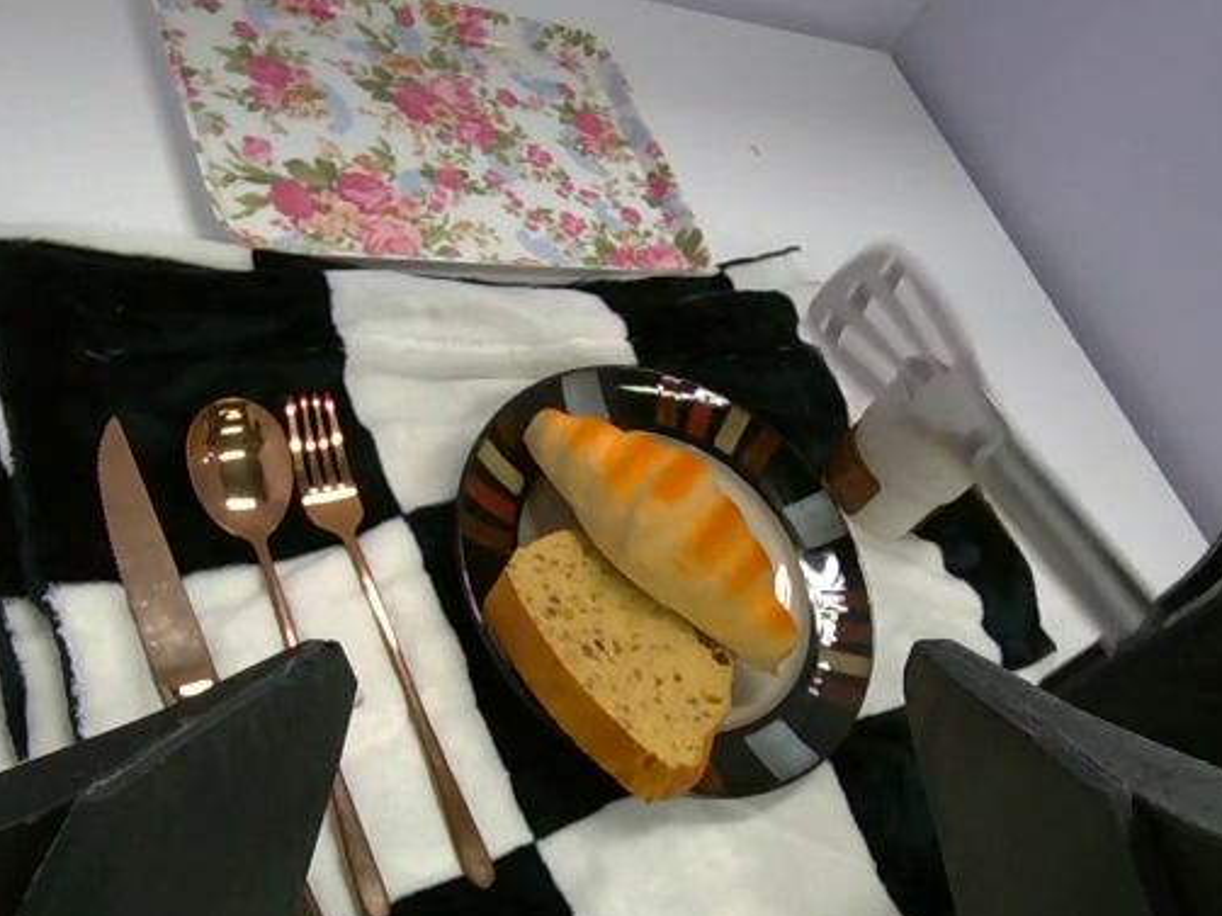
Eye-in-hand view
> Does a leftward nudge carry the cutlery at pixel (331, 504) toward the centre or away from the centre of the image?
Away from the centre.
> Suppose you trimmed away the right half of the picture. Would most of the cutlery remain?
Yes.
